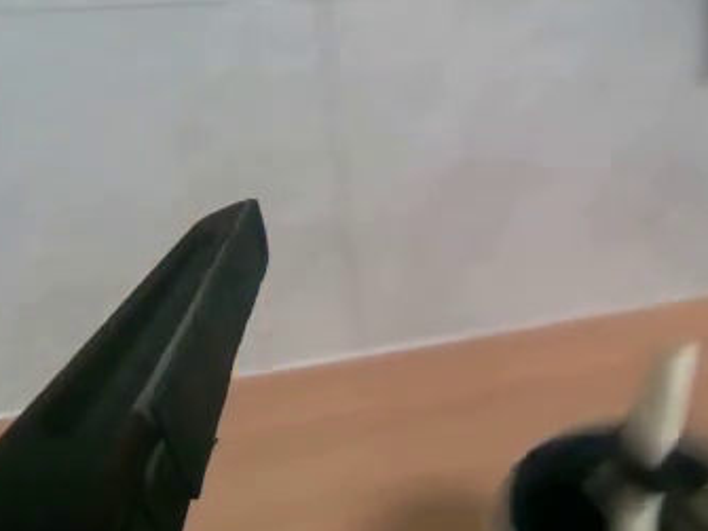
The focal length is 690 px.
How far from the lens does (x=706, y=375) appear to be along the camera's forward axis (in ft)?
2.445

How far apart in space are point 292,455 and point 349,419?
2.90 inches

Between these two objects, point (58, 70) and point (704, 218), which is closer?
point (58, 70)

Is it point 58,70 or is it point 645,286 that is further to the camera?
point 645,286

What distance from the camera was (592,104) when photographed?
0.746 metres

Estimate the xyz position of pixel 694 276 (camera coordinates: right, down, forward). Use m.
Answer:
(0.480, 0.015, 0.896)

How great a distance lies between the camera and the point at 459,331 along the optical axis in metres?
0.862

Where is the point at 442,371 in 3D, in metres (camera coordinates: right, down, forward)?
(0.105, 0.121, 0.784)

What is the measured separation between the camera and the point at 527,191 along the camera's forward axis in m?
0.785

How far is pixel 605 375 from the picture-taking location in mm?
759

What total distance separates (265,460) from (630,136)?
0.543 meters

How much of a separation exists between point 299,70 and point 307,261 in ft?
0.688

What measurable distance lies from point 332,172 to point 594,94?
30.9 centimetres

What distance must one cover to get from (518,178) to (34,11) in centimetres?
49.8

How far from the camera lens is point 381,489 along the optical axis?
2.050ft

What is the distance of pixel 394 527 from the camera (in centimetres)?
58.4

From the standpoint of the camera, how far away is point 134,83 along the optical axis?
666 mm

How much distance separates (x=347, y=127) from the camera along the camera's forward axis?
0.716m

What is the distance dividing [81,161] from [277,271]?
219 millimetres

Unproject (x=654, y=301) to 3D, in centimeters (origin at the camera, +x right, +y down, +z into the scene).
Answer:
(42.3, 5.1, 90.6)

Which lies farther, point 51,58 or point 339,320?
point 339,320
